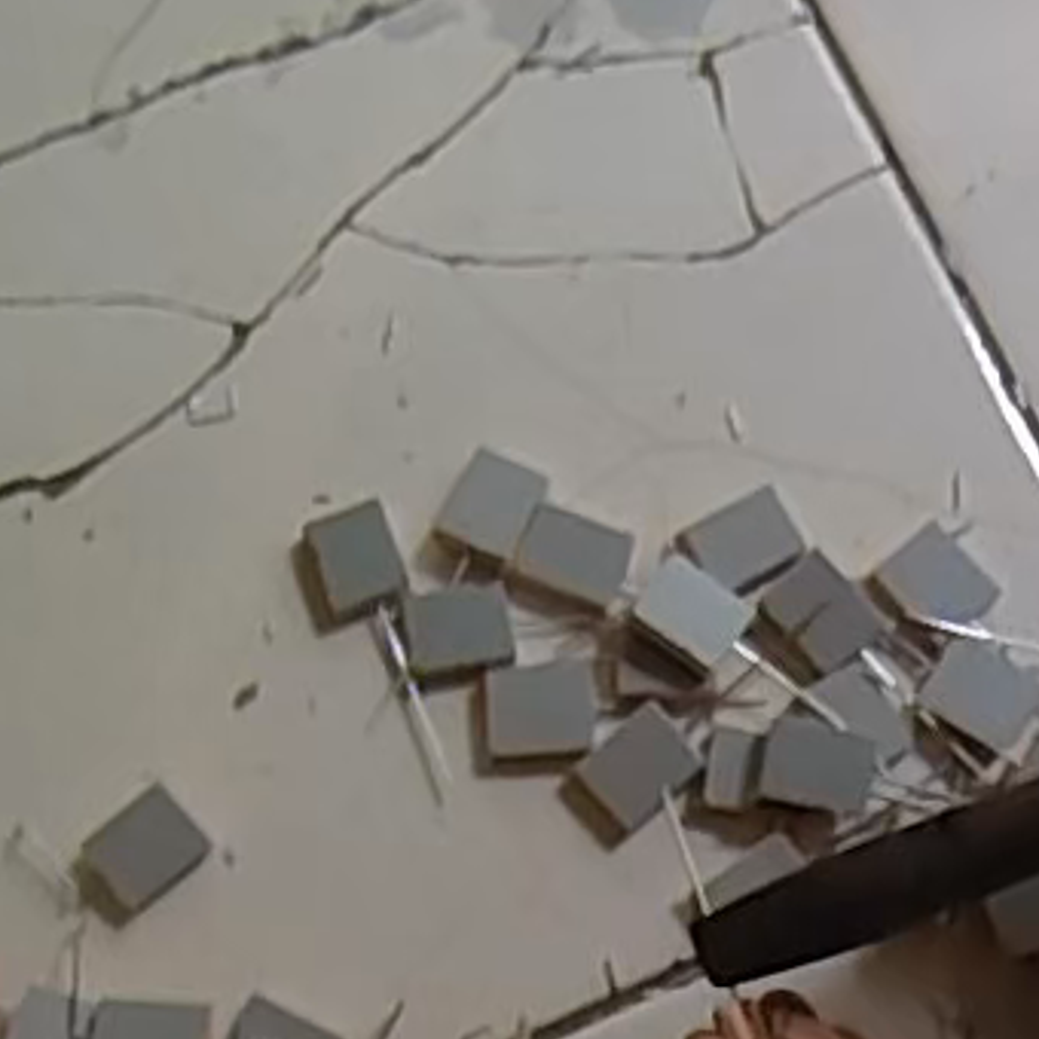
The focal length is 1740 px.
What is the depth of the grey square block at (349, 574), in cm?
40.7
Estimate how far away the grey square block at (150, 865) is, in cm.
39.3
